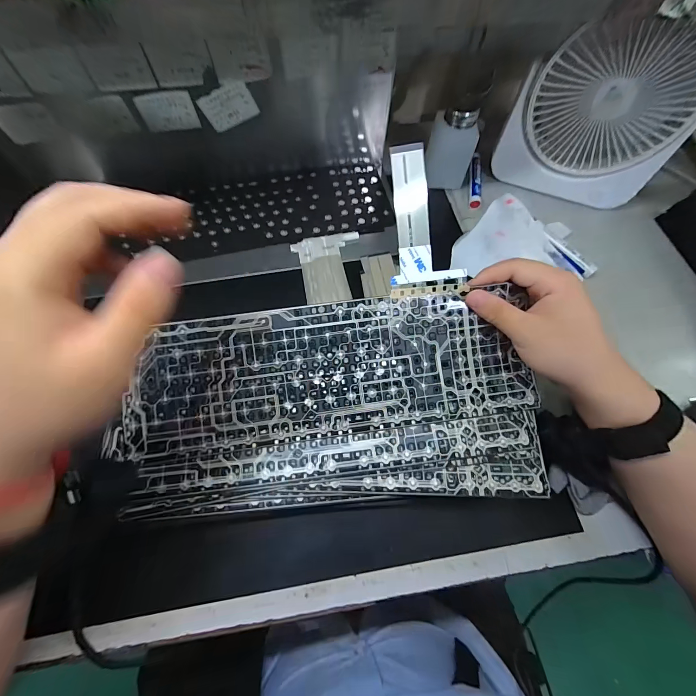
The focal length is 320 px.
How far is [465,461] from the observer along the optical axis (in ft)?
0.903

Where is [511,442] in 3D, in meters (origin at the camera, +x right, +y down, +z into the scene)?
(0.143, 0.082, 0.279)

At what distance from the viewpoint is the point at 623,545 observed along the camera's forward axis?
0.284m

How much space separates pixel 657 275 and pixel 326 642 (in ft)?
2.039

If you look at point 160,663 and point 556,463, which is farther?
point 160,663

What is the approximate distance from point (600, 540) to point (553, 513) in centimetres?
4.2

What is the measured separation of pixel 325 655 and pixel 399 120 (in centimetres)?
79.6

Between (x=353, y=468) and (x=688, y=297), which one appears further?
(x=688, y=297)

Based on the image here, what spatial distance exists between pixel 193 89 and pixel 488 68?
17.53 inches

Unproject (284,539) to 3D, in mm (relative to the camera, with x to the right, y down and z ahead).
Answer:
(-56, 170, 283)

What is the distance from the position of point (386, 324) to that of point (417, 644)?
360 mm

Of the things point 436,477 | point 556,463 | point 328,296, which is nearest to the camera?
point 436,477

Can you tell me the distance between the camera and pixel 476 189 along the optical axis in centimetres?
44.8

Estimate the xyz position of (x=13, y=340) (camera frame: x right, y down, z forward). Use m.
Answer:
(-0.132, -0.003, 0.126)

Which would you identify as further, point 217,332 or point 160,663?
point 160,663

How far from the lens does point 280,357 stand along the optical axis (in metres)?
0.285

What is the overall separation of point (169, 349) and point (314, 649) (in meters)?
0.382

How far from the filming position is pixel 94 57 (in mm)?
317

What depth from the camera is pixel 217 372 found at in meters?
0.283

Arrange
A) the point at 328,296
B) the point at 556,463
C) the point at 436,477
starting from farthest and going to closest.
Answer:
the point at 328,296 > the point at 556,463 > the point at 436,477

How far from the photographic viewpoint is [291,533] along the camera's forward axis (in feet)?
0.934

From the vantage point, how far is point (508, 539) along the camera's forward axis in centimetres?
28.4

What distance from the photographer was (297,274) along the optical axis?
396mm
